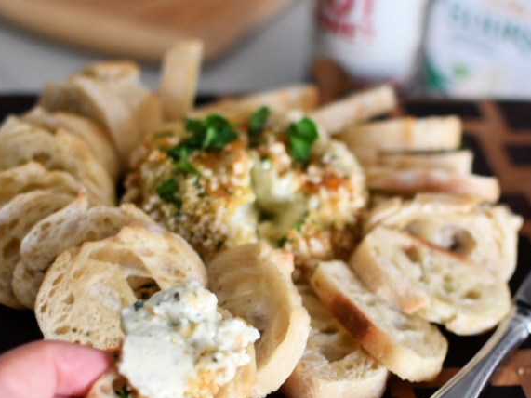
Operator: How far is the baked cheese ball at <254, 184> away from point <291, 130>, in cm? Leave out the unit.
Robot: 3.6
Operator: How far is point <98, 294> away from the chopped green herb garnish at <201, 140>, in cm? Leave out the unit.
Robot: 11.4
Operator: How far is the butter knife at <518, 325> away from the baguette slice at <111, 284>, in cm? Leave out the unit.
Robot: 18.8
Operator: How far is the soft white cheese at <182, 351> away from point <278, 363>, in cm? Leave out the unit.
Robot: 5.7
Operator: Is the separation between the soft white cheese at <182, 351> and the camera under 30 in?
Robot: Yes.
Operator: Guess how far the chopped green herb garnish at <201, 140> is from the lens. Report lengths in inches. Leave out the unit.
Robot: 27.2
